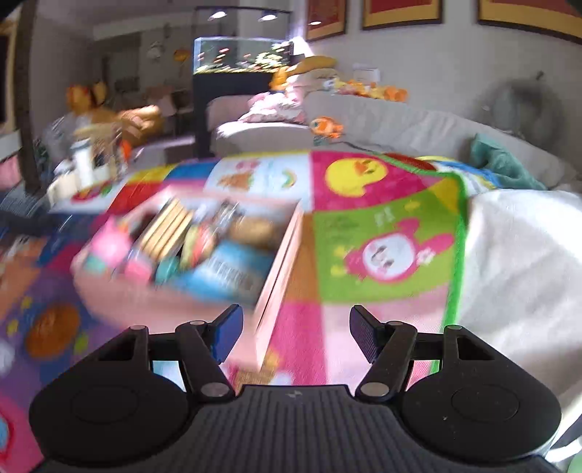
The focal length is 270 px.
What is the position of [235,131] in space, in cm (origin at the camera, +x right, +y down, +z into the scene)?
(-37.4, -71.3, 156.6)

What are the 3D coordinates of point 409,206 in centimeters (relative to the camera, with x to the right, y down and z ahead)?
(17.2, -5.8, 37.8)

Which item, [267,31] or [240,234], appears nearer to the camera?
[240,234]

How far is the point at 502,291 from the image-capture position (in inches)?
9.17

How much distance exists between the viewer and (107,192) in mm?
474

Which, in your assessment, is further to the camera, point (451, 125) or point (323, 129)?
point (323, 129)

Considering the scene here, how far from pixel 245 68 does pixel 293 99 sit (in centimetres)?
74.9

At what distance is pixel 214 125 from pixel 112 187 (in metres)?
1.717

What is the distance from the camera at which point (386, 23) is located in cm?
115.8

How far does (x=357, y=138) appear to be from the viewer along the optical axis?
1.339 metres

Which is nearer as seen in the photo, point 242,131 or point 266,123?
point 242,131

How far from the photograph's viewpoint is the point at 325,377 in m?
0.205

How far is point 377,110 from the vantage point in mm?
1198

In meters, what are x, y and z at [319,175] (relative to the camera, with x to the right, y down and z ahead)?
(0.047, -0.131, 0.500)

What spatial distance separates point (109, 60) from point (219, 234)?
19.160ft

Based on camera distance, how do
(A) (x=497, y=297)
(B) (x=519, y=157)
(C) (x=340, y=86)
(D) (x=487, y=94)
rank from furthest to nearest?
(C) (x=340, y=86) > (D) (x=487, y=94) > (B) (x=519, y=157) > (A) (x=497, y=297)

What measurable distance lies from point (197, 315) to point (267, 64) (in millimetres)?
2680

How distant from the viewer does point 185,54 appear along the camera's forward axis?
3957 millimetres

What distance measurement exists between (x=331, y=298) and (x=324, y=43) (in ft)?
7.598

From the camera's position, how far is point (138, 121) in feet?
5.993

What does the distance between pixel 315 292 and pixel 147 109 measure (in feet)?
8.994

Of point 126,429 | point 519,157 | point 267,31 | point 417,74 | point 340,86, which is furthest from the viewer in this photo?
point 267,31

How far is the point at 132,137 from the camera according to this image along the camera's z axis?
177.3cm
